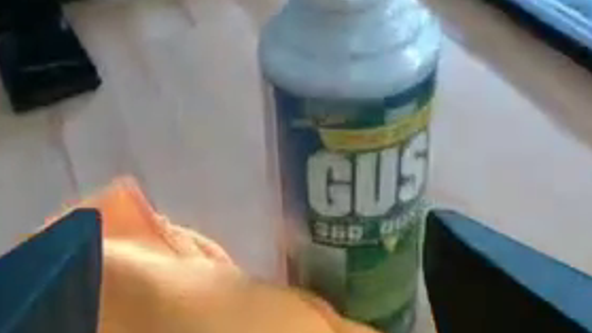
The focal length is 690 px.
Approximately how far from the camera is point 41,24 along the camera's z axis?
58.4cm

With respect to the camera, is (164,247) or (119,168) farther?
(119,168)

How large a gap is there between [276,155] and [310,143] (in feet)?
0.07

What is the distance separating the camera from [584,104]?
1.579 ft

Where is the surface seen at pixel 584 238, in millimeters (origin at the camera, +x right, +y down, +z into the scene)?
(152, 38, 388)

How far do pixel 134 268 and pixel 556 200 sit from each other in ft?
0.82

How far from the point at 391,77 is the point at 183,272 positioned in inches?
4.57

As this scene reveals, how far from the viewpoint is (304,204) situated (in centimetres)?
27.2

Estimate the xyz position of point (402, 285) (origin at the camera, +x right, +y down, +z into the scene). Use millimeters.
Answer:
(44, 51, 308)

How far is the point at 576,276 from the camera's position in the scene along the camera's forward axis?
0.09 m

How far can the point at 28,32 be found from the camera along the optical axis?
574 millimetres

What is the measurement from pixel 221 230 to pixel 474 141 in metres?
0.17

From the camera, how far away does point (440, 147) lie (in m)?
0.45

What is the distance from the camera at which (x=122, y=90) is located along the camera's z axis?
0.52 meters

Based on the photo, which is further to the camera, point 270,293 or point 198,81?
point 198,81

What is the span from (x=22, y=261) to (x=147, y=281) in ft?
0.66

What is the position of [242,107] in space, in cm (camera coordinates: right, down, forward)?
(-4.0, -4.3, 49.5)

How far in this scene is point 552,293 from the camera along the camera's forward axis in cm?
8.1

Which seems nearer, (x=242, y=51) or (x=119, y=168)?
(x=119, y=168)

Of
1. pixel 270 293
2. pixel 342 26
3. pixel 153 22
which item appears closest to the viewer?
pixel 342 26

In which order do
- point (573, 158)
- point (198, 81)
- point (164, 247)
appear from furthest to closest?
point (198, 81) > point (573, 158) > point (164, 247)

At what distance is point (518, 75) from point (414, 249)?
256 mm

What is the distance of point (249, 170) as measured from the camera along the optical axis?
1.444 ft
